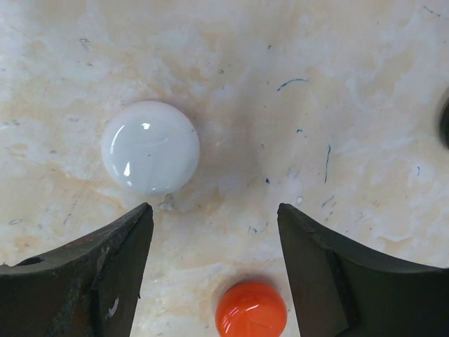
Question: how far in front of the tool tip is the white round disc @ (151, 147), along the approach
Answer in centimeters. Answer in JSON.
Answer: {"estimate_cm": 1.9}

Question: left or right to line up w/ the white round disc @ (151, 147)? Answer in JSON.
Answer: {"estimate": "left"}

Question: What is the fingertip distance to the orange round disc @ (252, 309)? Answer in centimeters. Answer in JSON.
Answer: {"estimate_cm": 7.6}

